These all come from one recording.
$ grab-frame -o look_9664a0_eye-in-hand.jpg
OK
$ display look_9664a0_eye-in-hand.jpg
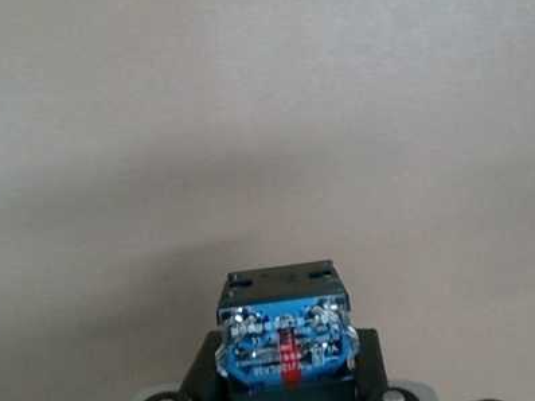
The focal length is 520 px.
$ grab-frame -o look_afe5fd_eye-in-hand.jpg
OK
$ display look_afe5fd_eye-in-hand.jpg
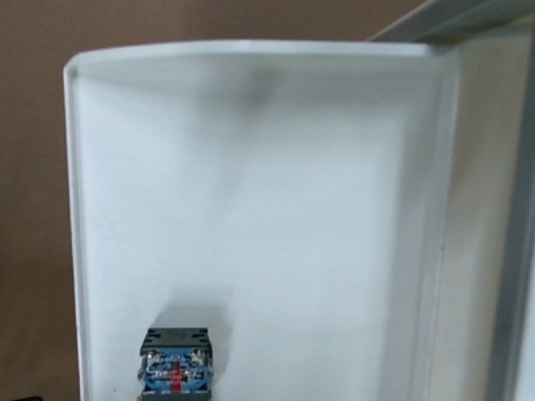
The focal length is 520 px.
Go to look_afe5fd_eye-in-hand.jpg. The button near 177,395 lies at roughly 0.249 m from the camera.
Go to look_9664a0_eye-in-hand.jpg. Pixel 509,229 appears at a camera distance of 0.291 m.
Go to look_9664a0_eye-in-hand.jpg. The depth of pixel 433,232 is 0.294 m.
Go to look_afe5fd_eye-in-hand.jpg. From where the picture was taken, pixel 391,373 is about 0.294 m away.
